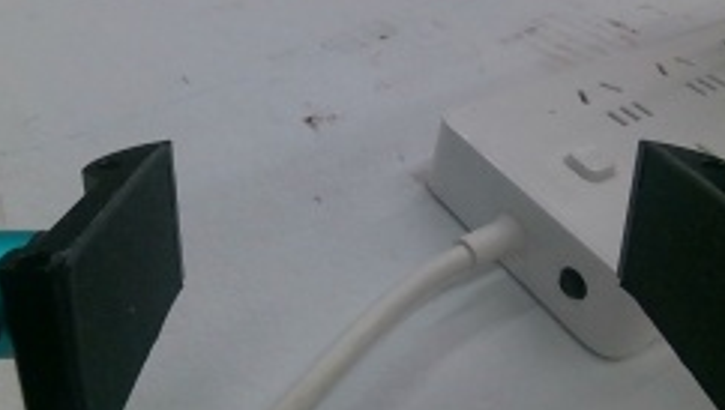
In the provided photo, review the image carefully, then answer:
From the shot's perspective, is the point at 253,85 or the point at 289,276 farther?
the point at 253,85

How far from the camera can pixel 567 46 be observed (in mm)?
310

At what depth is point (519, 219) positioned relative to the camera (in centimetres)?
18.8

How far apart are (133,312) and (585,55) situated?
27.0 cm

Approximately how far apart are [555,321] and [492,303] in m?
0.018

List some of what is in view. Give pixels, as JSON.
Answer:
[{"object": "strip", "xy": [666, 139]}]

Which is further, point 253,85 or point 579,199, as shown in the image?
point 253,85

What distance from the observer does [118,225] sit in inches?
3.28

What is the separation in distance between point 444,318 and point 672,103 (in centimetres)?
11.4

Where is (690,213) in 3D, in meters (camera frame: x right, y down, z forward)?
(0.046, 0.001, 0.092)

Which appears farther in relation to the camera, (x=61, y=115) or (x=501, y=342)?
(x=61, y=115)

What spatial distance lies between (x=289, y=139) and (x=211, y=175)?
0.111 feet

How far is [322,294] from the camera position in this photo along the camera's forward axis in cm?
18.9

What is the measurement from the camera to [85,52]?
0.897ft

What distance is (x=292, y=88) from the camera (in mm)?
265

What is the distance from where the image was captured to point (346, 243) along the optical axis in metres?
0.204

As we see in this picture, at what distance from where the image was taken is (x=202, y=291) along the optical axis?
186mm

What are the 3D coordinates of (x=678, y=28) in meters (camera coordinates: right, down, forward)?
(0.163, -0.091, 0.334)
